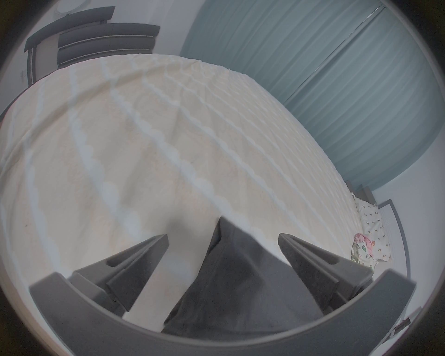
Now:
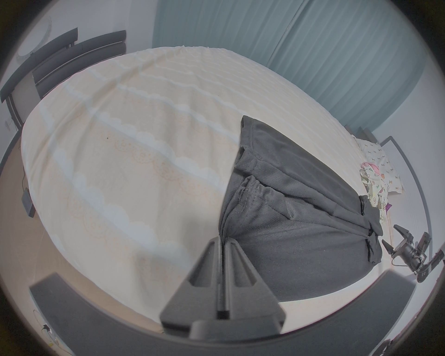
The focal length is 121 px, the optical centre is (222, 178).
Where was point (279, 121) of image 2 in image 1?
[277, 211]
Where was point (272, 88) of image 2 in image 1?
[284, 139]
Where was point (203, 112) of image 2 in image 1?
[143, 209]
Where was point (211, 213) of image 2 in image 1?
moved
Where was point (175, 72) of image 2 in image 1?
[157, 97]
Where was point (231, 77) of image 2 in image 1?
[235, 119]
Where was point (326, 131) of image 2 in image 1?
[330, 203]
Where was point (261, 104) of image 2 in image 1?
[260, 177]
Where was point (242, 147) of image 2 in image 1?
[183, 299]
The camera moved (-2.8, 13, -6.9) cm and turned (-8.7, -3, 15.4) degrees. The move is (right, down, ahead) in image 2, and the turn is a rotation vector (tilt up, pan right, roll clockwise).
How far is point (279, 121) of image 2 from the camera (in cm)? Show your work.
Same point in image 1: (277, 211)
Lens distortion: too large to triangulate
Depth ≈ 24.6 cm
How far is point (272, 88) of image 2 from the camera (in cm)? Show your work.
Same point in image 1: (284, 139)
Lens distortion: too large to triangulate
Depth ≈ 39.7 cm
